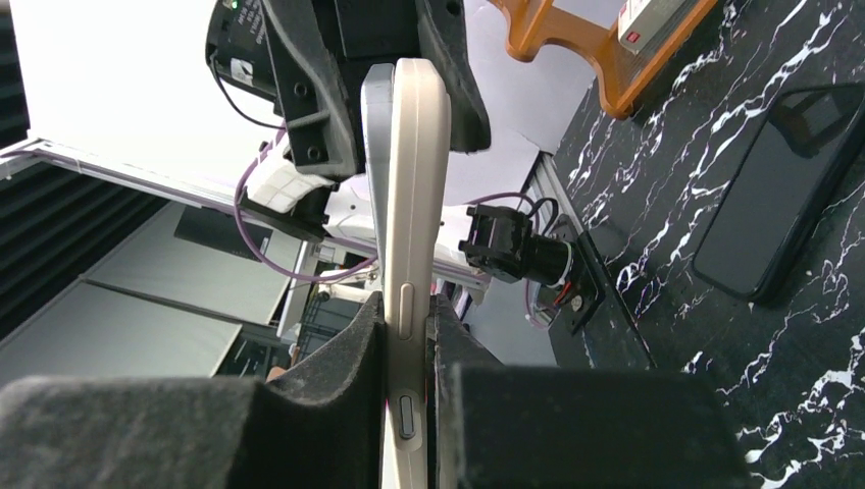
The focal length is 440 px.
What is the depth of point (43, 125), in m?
0.821
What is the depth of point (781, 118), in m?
0.316
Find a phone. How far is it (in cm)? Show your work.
Position in the image: (806, 145)
Opposite edges: (728, 292), (837, 86)
Apparent size = √((837 - 728)² + (292 - 86)²) = 233 px
Actual size ≈ 14.9 cm
Distance = focal length × actual size / apparent size = 440 × 14.9 / 233 = 28.1 cm
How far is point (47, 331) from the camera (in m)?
2.733
